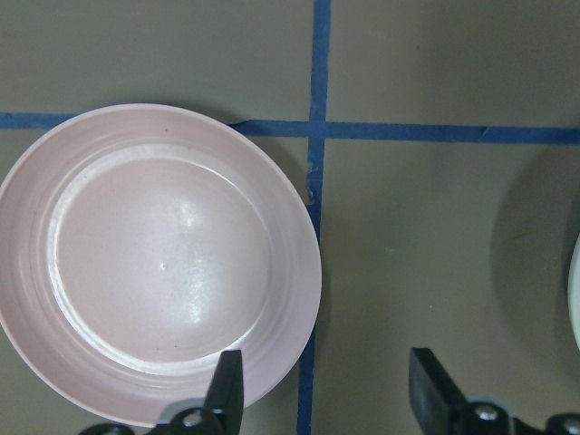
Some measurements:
please estimate depth for the spot at 196,402
In centimeters, please. Return JSON. Answer: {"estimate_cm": 28.3}
distance the spot at 275,379 and the spot at 202,375
In centimeters, please. Return JSON. Answer: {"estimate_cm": 5.5}
I need to know: is the spot at 275,379 over 60 cm from the camera? Return JSON. Answer: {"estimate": false}
Is the separation between the spot at 202,375 and the camera under 50 cm? Return JSON. Answer: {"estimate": true}
